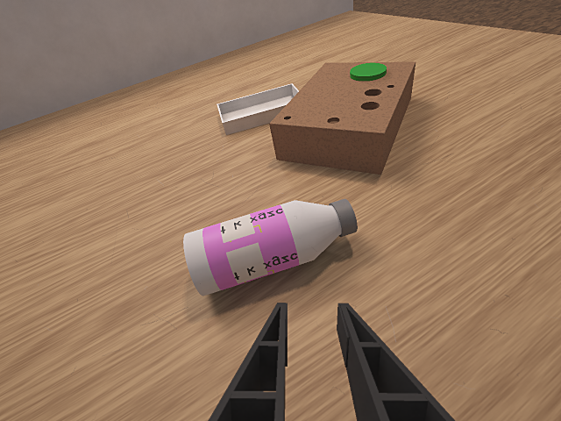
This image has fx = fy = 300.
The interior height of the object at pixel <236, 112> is 0.7 inches.
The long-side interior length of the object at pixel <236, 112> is 4.9 inches.
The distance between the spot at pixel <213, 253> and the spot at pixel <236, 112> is 13.4 inches.
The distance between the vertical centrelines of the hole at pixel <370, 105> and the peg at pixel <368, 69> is 3.7 inches.
